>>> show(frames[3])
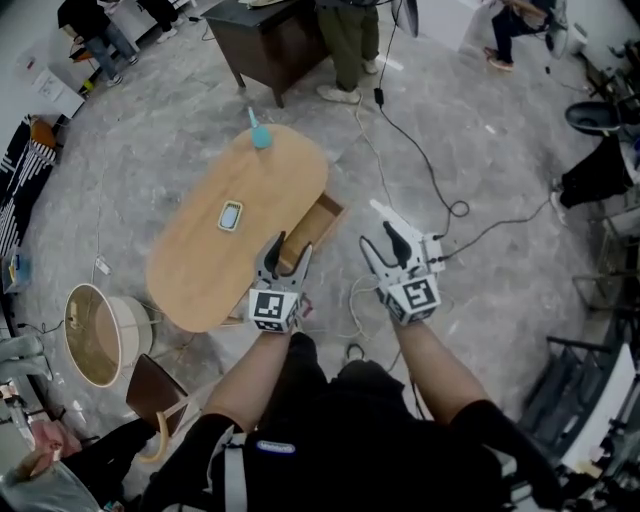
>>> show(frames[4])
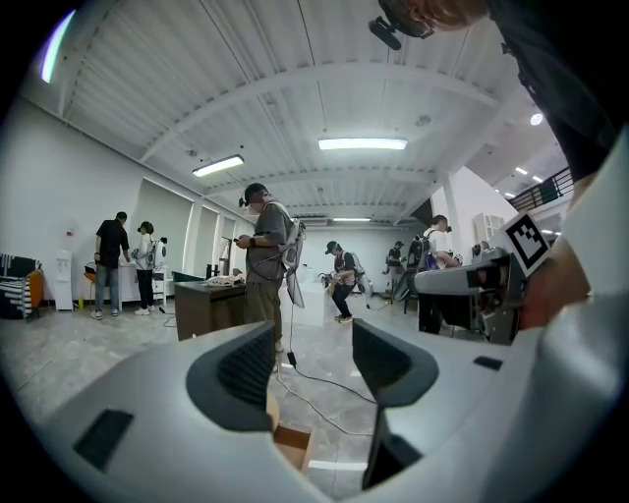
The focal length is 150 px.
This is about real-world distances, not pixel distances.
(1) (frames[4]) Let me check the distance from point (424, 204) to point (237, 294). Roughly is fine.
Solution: Around 4.6 meters.
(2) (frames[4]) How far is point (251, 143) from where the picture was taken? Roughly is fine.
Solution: Around 2.0 meters.
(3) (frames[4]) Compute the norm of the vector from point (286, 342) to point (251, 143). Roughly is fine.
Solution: Around 3.0 meters.
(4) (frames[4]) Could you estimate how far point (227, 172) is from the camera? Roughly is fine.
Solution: Around 2.7 meters.
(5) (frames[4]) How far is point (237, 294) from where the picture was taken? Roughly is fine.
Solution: Around 1.2 meters.
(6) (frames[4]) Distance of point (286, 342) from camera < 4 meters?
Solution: Yes.
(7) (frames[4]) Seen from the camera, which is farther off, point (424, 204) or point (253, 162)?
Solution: Point (424, 204).
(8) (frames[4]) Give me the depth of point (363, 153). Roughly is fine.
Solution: Around 2.2 meters.
